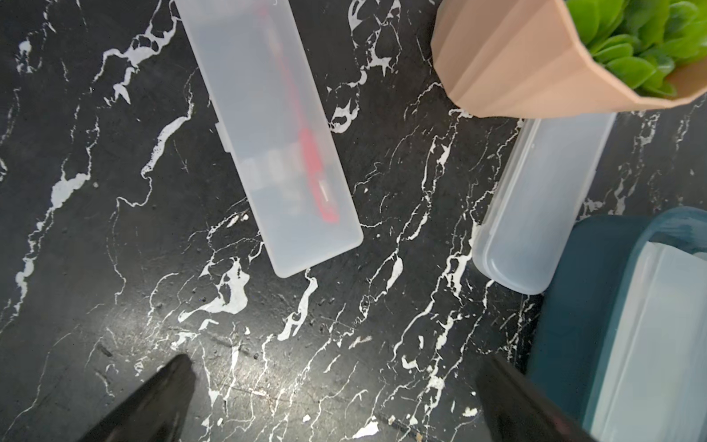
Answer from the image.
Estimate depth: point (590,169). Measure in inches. Approx. 10.6 inches.
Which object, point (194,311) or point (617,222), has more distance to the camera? Point (617,222).
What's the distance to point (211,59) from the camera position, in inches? Approx. 6.9 inches.
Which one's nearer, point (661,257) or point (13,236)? Point (13,236).
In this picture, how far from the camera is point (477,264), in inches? Approx. 10.5 inches.
